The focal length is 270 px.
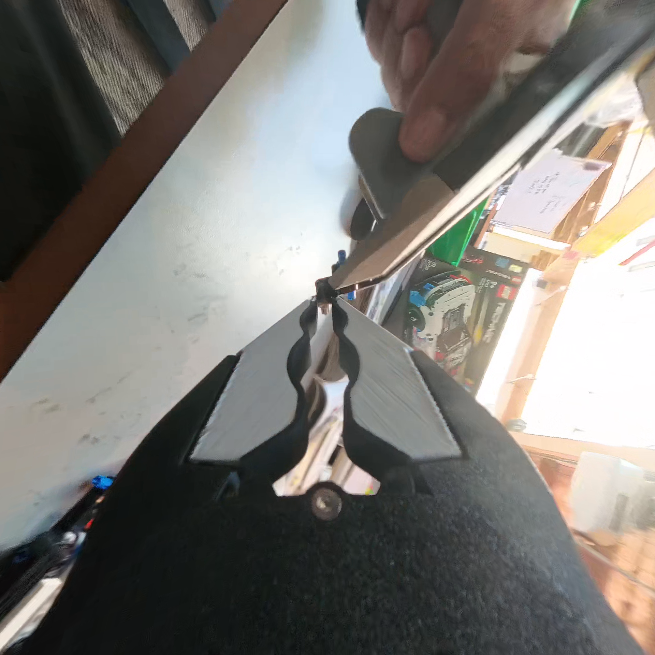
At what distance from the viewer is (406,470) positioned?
62mm

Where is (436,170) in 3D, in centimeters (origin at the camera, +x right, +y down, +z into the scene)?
(3.9, -5.7, 9.9)

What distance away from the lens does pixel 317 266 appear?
0.826ft

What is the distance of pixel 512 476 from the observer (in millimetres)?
60

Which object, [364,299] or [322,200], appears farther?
[364,299]

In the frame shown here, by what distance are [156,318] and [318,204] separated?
14.1cm

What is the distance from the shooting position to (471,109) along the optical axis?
97 millimetres

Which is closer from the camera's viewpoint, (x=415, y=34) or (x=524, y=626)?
(x=524, y=626)

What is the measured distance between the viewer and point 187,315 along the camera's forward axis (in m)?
0.145

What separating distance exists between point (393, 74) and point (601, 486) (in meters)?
3.575

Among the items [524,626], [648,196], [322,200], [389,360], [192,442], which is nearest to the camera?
[524,626]

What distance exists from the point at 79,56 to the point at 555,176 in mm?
3529

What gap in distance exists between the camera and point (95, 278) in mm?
101

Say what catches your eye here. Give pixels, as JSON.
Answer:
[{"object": "green bin", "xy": [457, 233]}]

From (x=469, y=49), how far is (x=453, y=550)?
0.137m

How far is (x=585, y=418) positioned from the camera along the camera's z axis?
194.03 inches

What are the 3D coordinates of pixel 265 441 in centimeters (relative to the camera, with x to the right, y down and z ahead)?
(-1.5, 2.7, 6.6)

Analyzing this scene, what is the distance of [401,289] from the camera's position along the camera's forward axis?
72.4 cm
